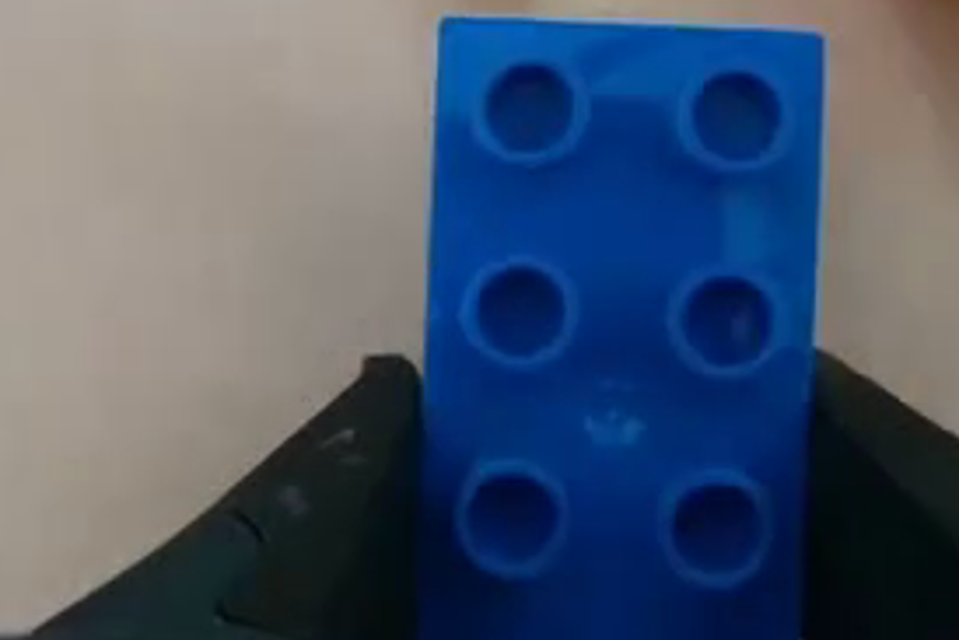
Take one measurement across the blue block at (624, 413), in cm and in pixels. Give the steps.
Physical size ≈ 3.0 cm
Opposite edges: (426, 405), (804, 421)
Apparent size = √((804 - 426)² + (421 - 405)²) = 378 px
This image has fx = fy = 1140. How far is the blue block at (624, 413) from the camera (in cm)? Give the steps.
Depth = focal length × physical size / apparent size = 1140 × 3.0 / 378 = 9.0 cm
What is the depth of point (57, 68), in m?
0.130
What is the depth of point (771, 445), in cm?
8.9
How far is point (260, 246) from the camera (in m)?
0.126
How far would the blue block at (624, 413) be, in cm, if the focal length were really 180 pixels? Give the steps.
Depth = focal length × physical size / apparent size = 180 × 3.0 / 378 = 1.4 cm
